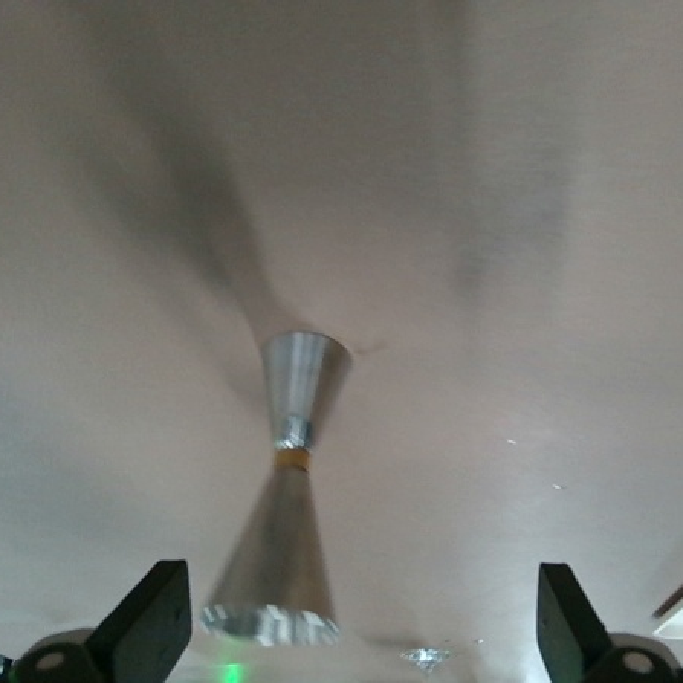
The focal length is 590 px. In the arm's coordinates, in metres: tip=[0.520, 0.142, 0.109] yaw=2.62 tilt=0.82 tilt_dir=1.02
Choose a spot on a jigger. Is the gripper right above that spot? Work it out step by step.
Jigger: pixel (281, 489)
Going straight down, the gripper lands at: (378, 302)
Gap right in the picture ≈ -0.035 m
Gap up in the picture ≈ -0.032 m
Picture right, in the arm's axes = (cos(yaw), sin(yaw)) = (cos(2.62), sin(2.62)) = (-0.867, 0.498)
Picture up, in the arm's axes = (-sin(yaw), cos(yaw)) = (-0.498, -0.867)
Move = gap right × picture right + gap up × picture up = -0.035 × (-0.867, 0.498) + (-0.032) × (-0.498, -0.867) = (0.046, 0.010) m
Goal = tip + move = (0.520, 0.142) + (0.046, 0.010) = (0.566, 0.152) m
Length of the move = √(0.046² + 0.010²) = 0.047 m
Lined up (within 0.02 m)? 0.047 ≥ 0.02, so no
